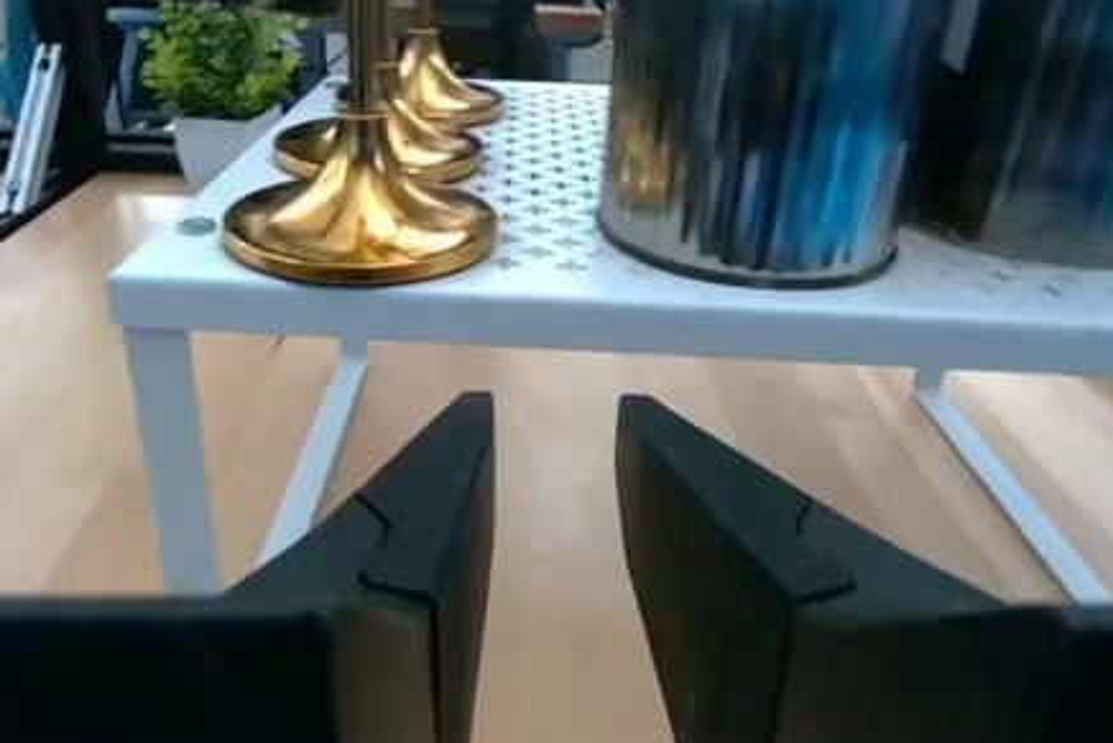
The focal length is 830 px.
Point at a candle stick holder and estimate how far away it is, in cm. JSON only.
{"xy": [351, 228], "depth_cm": 18.3}
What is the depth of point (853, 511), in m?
0.35
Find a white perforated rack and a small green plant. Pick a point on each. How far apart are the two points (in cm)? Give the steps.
White perforated rack: pixel (963, 310), depth ≈ 18.0 cm
Small green plant: pixel (220, 62), depth ≈ 61.5 cm
Difference across the image ≈ 34.8 cm
Depth difference = 61.5 - 18.0 = 43.5 cm
Total distance = √(difference across the image² + depth difference²) = √(34.8² + 43.5²) = 55.7 cm
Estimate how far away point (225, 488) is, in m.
0.35
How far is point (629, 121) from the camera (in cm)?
19.5
